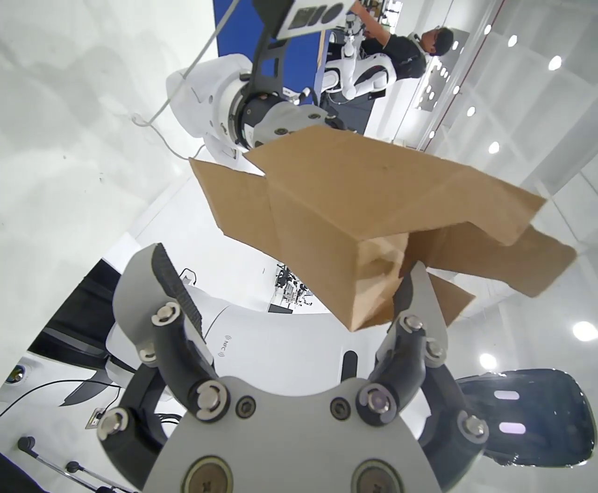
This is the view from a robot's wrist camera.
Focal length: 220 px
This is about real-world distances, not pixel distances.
Point (128,316) and point (268,29) sit about 18.4 centimeters from each other.
Point (323,283) appears at a camera distance of 13.4 centimeters.
The image puts point (486,139) at a depth of 485.6 centimeters.
For point (103,76) versus point (268,29), the deeper object is point (103,76).
The depth of point (128,316) is 8.0 centimeters.
Relative to the camera, point (514,97) sits at a depth of 424.2 centimeters.
Along the camera's viewing axis, point (510,306) is 425.6 centimeters out.
